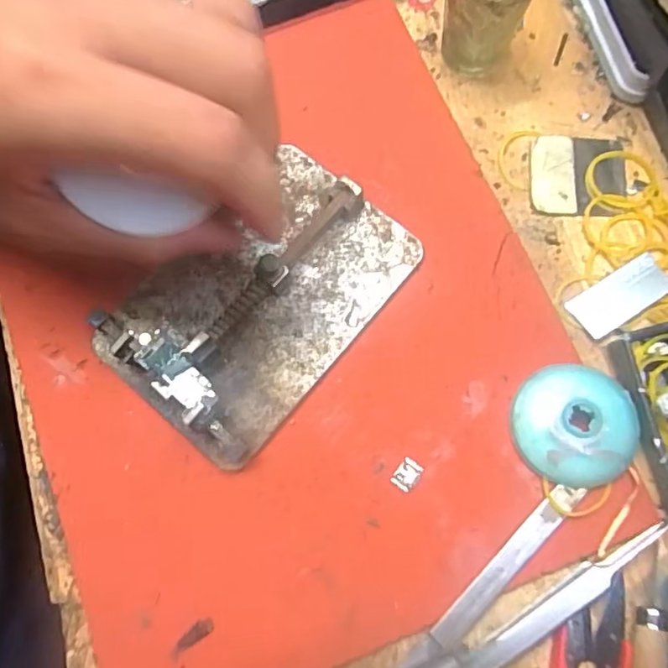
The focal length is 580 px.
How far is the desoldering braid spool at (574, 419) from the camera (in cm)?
21.1
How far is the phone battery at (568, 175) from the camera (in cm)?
24.4
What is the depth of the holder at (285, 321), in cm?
22.5
